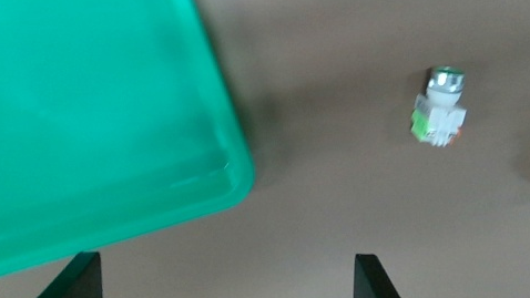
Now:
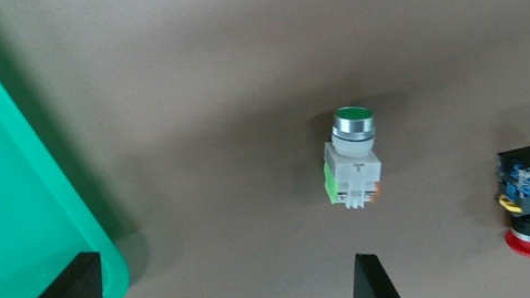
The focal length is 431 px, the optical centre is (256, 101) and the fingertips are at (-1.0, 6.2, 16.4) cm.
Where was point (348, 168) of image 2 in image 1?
[440, 112]
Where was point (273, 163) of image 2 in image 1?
[374, 106]
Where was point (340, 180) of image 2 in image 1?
[433, 121]
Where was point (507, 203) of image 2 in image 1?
out of view
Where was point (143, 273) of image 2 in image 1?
[257, 183]
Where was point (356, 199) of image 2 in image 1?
[441, 139]
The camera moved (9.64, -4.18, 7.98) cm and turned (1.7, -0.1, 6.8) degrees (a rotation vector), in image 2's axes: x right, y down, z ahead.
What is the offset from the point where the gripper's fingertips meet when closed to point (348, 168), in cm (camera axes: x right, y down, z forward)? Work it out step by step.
Same point in image 1: (440, 112)
Lens distortion: small
Corrected for the turn = (440, 112) rotated by (-1.7, 0.1, -6.8) degrees = (442, 103)
Shift in x = 442 − 348 = 94 px
Pixels from centre = 442 − 256 = 186 px
Depth = (focal length × move right − pixels from centre × move ahead) / shift = (431 × 9.64 − 186 × 7.98) / 94 = (4154.84 − 1484.28) / 94 = 2670.56 / 94 = 28.4 cm
Right of the camera = (x − centre x) × depth / focal length = (348 − 256) × 28.4 / 431 = 6.1 cm
Down from the camera = (y − centre y) × depth / focal length = (168 − 101) × 28.4 / 431 = 4.4 cm
Offset = (right, down, depth) − fingertips = (6.1, 4.4, 28.4) − (-1.0, 6.2, 16.4) = (7.1, -1.8, 12.0) cm
Between the fingers? no
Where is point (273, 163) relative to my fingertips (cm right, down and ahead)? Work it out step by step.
Same point in image 1: (374, 106)
Lens distortion: small
Corrected for the turn = (374, 106) rotated by (-1.7, 0.1, -6.8) degrees = (375, 105)
Shift in x = 375 − 273 = 102 px
Pixels from centre = 375 − 256 = 119 px
Depth = (focal length × move right − pixels from centre × move ahead) / shift = (431 × 9.64 − 119 × 7.98) / 102 = (4154.84 − 949.62) / 102 = 3205.22 / 102 = 31.4 cm
Right of the camera = (x − centre x) × depth / focal length = (273 − 256) × 31.4 / 431 = 1.2 cm
Down from the camera = (y − centre y) × depth / focal length = (163 − 101) × 31.4 / 431 = 4.5 cm
Offset = (right, down, depth) − fingertips = (1.2, 4.5, 31.4) − (-1.0, 6.2, 16.4) = (2.2, -1.7, 15.0) cm
Between the fingers? no
